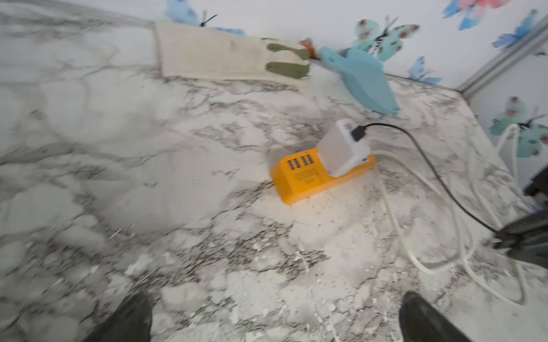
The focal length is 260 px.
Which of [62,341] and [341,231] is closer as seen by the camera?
[62,341]

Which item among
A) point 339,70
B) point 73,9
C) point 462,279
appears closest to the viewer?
point 73,9

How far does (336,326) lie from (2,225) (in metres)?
0.321

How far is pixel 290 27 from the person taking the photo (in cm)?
45.9

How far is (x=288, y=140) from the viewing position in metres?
0.381

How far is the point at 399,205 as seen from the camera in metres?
0.415

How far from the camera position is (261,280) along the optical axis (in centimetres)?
28.2

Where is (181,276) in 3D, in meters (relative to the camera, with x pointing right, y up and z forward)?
(-0.087, -0.092, 0.253)

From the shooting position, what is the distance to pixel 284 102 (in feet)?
1.357

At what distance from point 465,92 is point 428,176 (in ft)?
1.357

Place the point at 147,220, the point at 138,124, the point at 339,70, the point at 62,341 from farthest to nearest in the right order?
the point at 339,70, the point at 138,124, the point at 147,220, the point at 62,341

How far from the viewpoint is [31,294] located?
0.207 metres

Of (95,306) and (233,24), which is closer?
(95,306)

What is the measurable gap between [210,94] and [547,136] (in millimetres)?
764

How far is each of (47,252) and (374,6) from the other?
55.7cm

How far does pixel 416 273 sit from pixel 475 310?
4.14 inches

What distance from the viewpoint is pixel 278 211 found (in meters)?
0.325

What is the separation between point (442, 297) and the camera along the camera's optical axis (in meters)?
0.372

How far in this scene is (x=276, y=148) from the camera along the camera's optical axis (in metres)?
0.366

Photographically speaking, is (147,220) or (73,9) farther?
(73,9)

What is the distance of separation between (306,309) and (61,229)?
243mm

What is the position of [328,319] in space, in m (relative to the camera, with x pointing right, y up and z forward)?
(0.058, -0.149, 0.293)

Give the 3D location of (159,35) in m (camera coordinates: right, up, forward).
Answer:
(-0.162, 0.181, 0.361)
